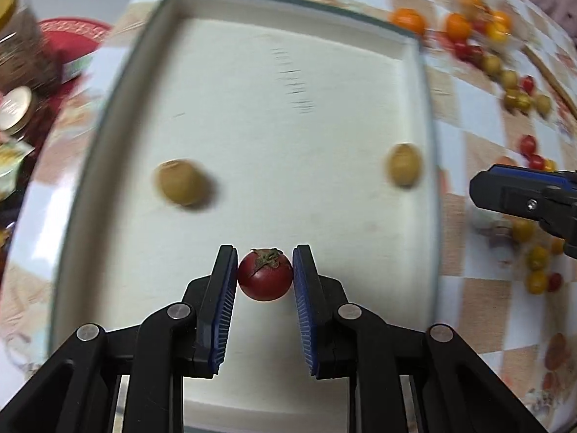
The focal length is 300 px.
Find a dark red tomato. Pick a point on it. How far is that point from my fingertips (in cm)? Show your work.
Where the fingertips would meet: at (264, 254), depth ~ 13.1 cm
Dark red tomato: at (264, 275), depth ~ 11.2 cm
Forward = object depth - fingertip depth = 11.2 - 13.1 = -1.9 cm
Right of the fingertips ~ 0.0 cm
Down from the fingertips ~ 0.3 cm
Distance = sqrt(forward**2 + right**2 + down**2) = sqrt((-1.9)**2 + 0.0**2 + 0.3**2) = 1.9 cm
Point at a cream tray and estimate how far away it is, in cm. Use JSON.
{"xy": [286, 3], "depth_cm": 21.3}
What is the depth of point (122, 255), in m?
0.163
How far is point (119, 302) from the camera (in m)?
0.154
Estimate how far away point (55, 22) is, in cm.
46.5
